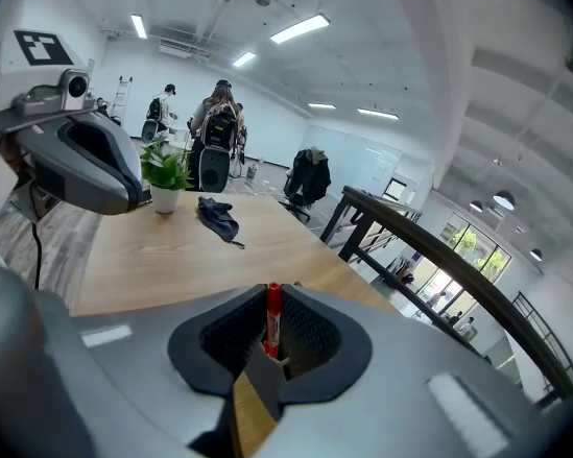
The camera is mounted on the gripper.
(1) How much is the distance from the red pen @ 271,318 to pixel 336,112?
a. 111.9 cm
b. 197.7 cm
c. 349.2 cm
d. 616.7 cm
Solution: d
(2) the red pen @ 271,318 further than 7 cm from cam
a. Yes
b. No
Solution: a
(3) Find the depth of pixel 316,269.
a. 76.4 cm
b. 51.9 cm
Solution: b
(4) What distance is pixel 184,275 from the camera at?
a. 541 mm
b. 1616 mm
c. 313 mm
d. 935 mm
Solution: c
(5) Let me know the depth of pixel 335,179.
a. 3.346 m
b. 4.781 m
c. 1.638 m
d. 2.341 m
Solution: b
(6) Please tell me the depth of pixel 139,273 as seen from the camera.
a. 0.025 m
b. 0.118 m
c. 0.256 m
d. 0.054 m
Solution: c
